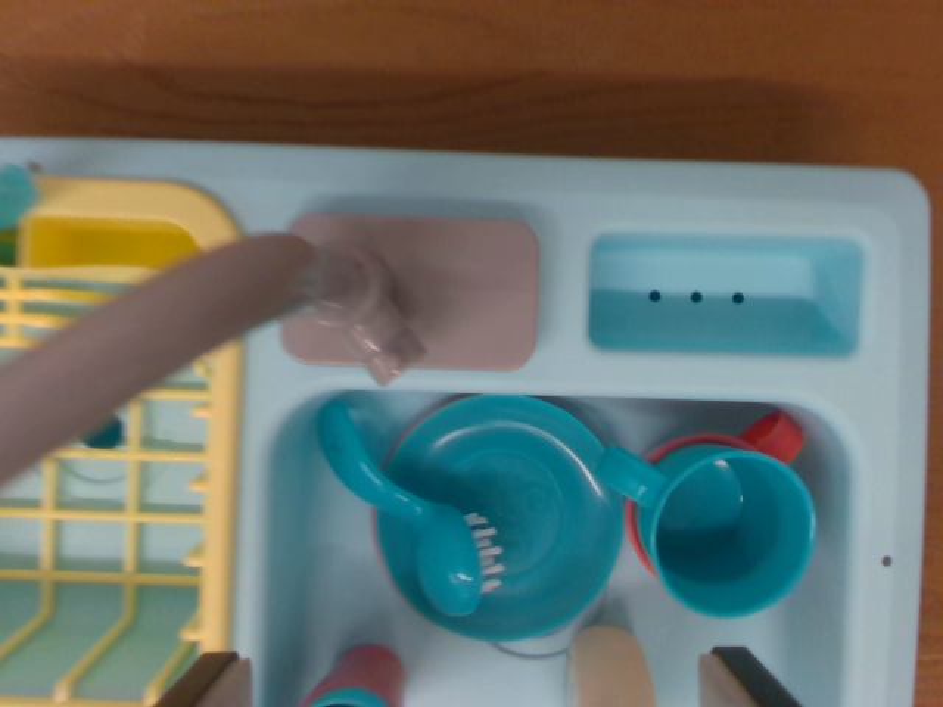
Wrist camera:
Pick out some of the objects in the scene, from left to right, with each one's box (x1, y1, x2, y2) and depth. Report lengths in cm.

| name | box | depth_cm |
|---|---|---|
| yellow dish rack | [0, 177, 242, 707] | 36.5 |
| beige plastic object | [0, 234, 317, 485] | 14.3 |
| light blue toy sink | [0, 140, 930, 707] | 34.7 |
| beige plastic object | [283, 214, 539, 371] | 28.6 |
| beige plastic object | [308, 246, 426, 384] | 24.2 |
| teal plate | [377, 396, 623, 642] | 36.1 |
| beige plastic object | [567, 625, 657, 707] | 33.2 |
| teal mug | [594, 443, 816, 617] | 34.8 |
| red mug | [626, 411, 804, 574] | 33.4 |

